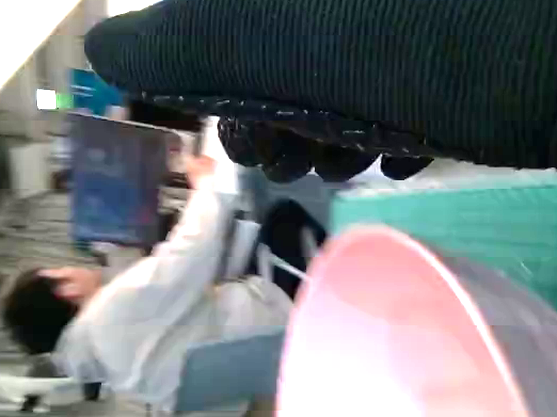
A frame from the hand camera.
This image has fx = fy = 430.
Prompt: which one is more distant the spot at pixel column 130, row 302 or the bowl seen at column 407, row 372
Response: the spot at pixel column 130, row 302

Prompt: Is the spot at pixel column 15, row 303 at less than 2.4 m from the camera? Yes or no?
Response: yes

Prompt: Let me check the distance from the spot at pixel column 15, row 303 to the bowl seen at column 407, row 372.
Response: 1.134 m

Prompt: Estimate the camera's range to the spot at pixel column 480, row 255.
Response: 0.314 m

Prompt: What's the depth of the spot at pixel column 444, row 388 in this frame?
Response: 0.196 m

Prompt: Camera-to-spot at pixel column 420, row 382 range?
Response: 0.207 m

